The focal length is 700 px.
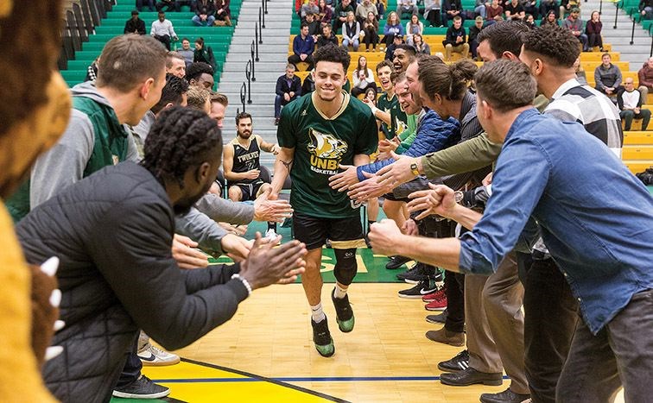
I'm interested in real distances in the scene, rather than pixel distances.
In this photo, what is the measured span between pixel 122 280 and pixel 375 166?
280 centimetres

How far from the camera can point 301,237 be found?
5.13 m

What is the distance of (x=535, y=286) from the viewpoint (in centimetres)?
331

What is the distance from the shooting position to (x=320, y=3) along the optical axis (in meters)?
17.1

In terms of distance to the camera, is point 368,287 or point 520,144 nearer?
point 520,144

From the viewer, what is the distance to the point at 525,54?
3.43 m

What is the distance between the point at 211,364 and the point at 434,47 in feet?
43.9

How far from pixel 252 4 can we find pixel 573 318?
56.7 ft

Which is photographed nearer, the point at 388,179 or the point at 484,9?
the point at 388,179

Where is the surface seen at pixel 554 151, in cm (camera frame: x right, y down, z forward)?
(84, -18, 257)

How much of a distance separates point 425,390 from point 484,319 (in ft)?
1.90

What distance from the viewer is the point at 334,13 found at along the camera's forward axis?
17.3m

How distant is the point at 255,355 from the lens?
4.91 metres

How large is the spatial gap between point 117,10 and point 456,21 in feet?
28.9

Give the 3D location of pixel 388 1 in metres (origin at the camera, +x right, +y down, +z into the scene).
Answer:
(1.68, -5.46, 19.16)

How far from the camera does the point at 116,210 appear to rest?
6.59 ft

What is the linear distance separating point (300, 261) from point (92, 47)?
1527 cm

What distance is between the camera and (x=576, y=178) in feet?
8.37

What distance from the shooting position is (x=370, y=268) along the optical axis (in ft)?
23.5

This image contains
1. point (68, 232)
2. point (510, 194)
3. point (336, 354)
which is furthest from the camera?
point (336, 354)

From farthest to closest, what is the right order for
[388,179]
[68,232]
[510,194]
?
[388,179], [510,194], [68,232]

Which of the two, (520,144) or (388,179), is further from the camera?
(388,179)

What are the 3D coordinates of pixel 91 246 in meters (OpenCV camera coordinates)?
(-0.68, 0.13, 2.03)
